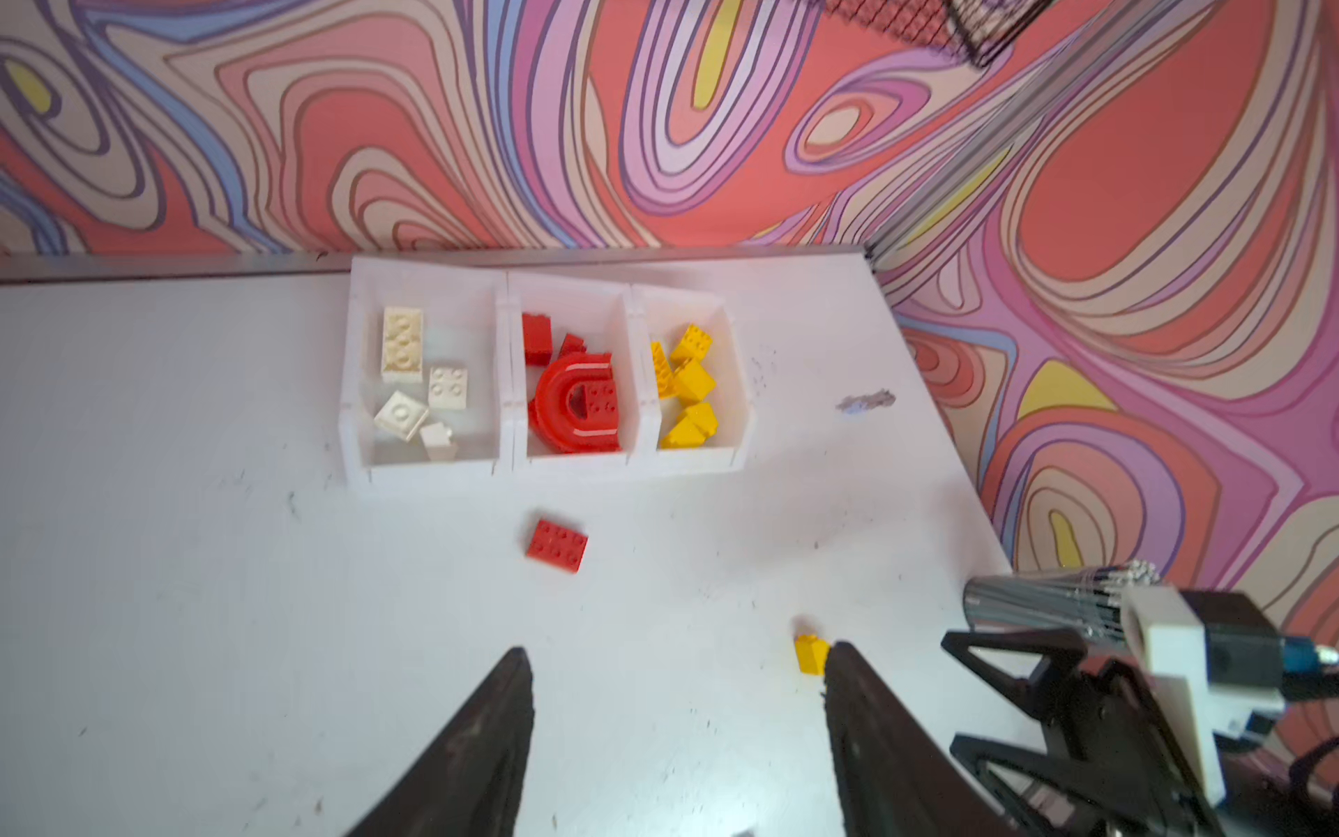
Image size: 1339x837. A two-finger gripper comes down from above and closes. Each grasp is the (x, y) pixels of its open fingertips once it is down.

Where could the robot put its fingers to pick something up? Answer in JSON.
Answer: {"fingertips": [[547, 578], [567, 520]]}

